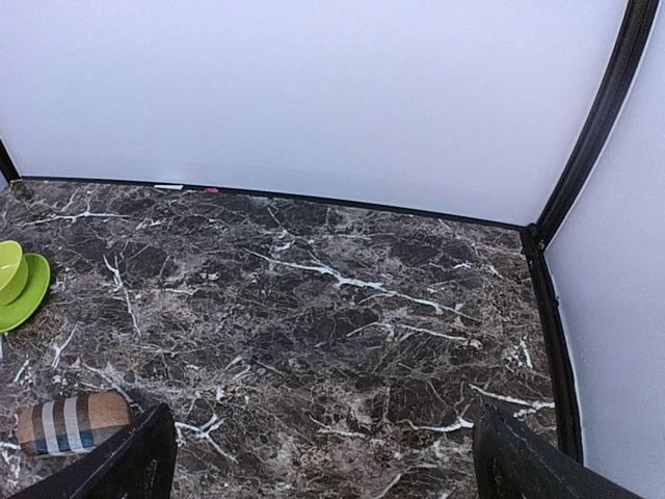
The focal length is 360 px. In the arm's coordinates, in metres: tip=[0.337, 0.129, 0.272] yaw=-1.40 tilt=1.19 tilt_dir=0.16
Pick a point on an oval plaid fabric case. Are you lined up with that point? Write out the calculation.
Oval plaid fabric case: at (73, 425)
Where the gripper would land, going straight down: (315, 493)
Gap right in the image ≈ -0.253 m
Gap up in the image ≈ 0.028 m
Image right, in the arm's axes = (cos(yaw), sin(yaw)) = (cos(-1.40), sin(-1.40)) = (0.170, -0.985)
Image up, in the arm's axes = (-sin(yaw), cos(yaw)) = (0.985, 0.170)
Move = gap right · image right + gap up · image up = -0.253 · (0.170, -0.985) + 0.028 · (0.985, 0.170) = (-0.015, 0.254) m
Target = tip + move = (0.337, 0.129) + (-0.015, 0.254) = (0.322, 0.383) m
Distance to move = √((-0.015)² + 0.254²) = 0.254 m
Lined up (within 0.02 m)? 0.254 ≥ 0.02, so no
